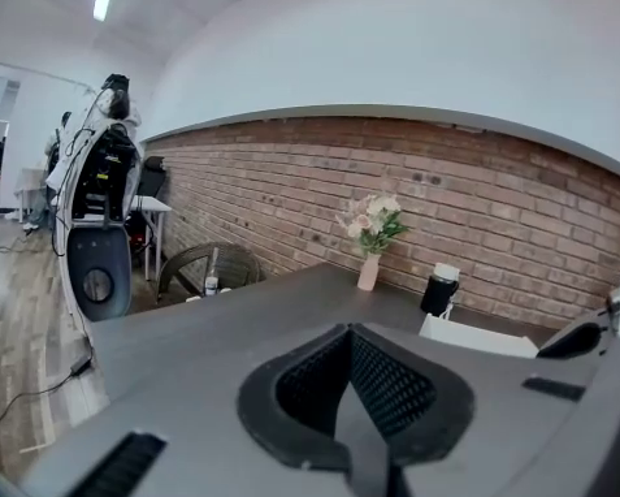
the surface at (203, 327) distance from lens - 0.35 meters
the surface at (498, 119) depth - 0.36 meters
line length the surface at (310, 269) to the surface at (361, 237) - 0.26 meters
